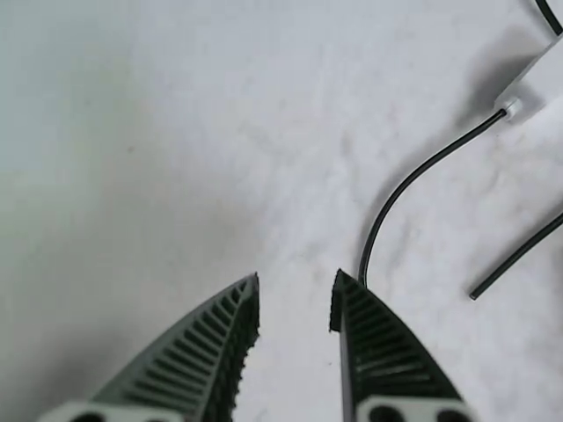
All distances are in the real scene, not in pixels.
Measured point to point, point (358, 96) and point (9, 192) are 183 mm apart.
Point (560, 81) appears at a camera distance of 175 mm.
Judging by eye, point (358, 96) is 206 mm from the camera.
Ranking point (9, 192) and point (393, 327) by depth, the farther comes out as point (9, 192).
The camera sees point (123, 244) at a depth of 192 mm.
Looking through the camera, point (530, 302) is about 180 mm away.
